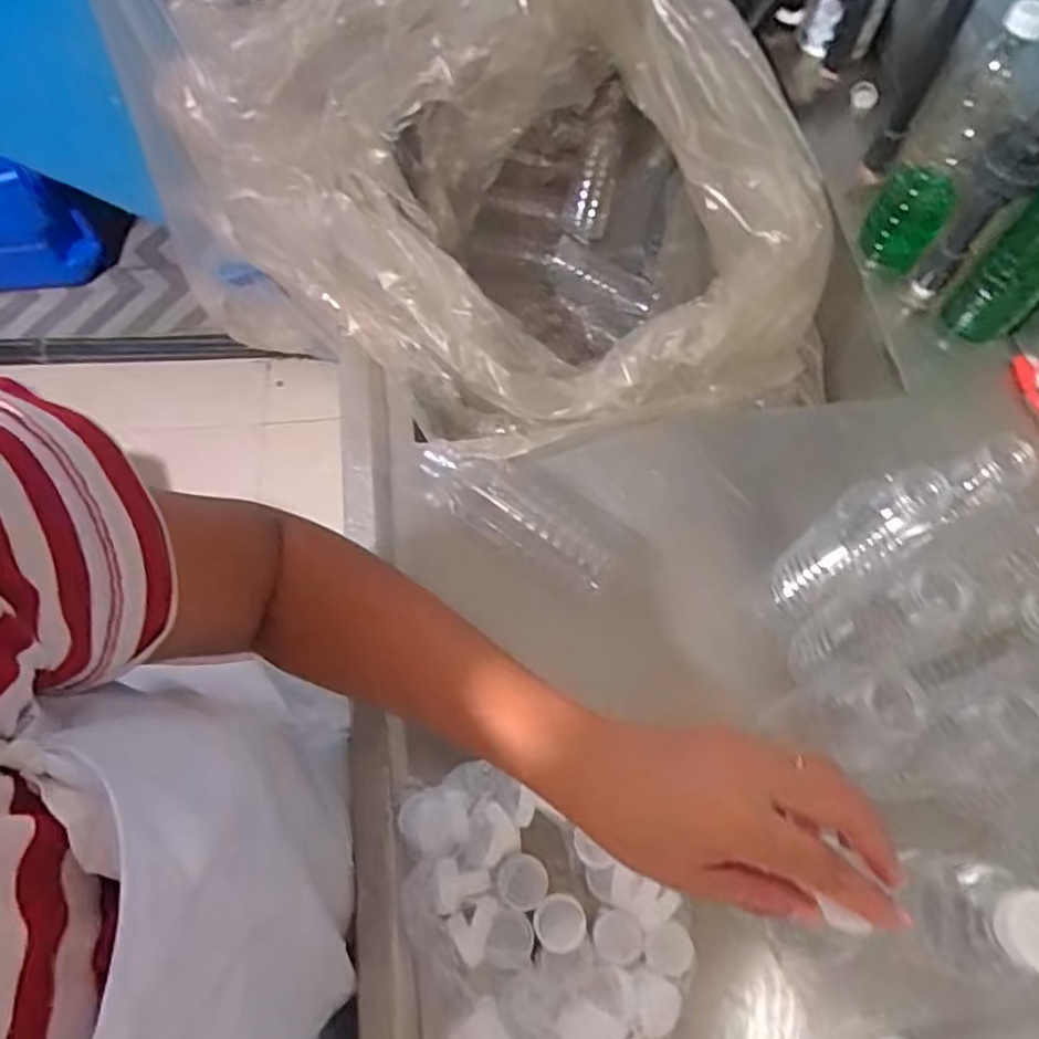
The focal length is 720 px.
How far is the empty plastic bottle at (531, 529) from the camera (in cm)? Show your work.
Endpoints: (421, 447), (614, 567)
Actual span ≈ 17.4 cm
Apparent span = √((614 − 421)² + (567 − 447)²) = 227 px
Depth = focal length × actual span ÷ apparent span = 720 × 17.4 ÷ 227 = 55.2 cm
